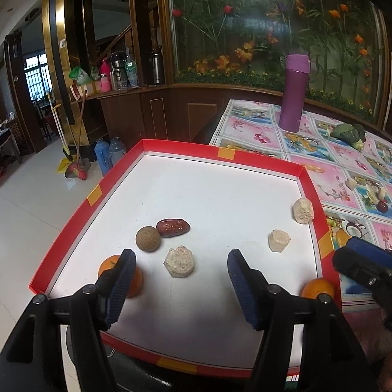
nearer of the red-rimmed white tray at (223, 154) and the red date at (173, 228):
the red date
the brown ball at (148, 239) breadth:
2.3 centimeters
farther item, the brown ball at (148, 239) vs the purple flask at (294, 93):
the purple flask
